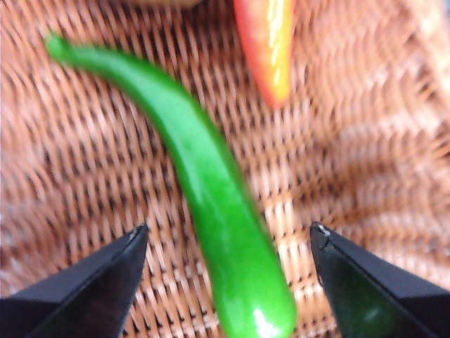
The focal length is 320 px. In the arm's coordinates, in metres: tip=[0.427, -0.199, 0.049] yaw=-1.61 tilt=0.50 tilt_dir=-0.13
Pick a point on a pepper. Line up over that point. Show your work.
Pepper: at (218, 203)
Spot straight below the gripper: (229, 234)
Error right in the picture ≈ -0.005 m
Error up in the picture ≈ 0.013 m
Picture right, in the arm's axes = (cos(yaw), sin(yaw)) = (cos(-1.61), sin(-1.61)) = (-0.039, -0.999)
Picture up, in the arm's axes = (-sin(yaw), cos(yaw)) = (0.999, -0.039)
Move = error right × picture right + error up × picture up = -0.005 × (-0.039, -0.999) + 0.013 × (0.999, -0.039) = (0.013, 0.004) m
New position = tip + move = (0.427, -0.199) + (0.013, 0.004) = (0.440, -0.195) m
Length of the move = √(0.013² + 0.004²) = 0.014 m
Already lined up (within 0.02 m)? 0.014 < 0.02, so yes
